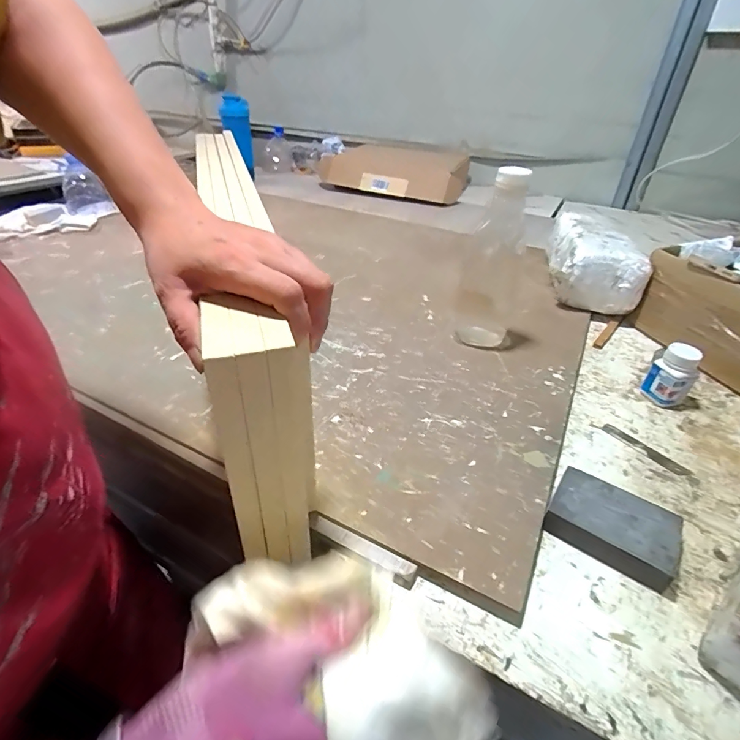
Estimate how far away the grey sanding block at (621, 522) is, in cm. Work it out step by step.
Endpoints: (552, 496), (681, 560)
Real size ≈ 12.6 cm
Apparent size = √((681 - 552)² + (560 - 496)²) = 144 px
Focal length ≈ 430 px
Depth = focal length × real size / apparent size = 430 × 12.6 / 144 = 37.6 cm
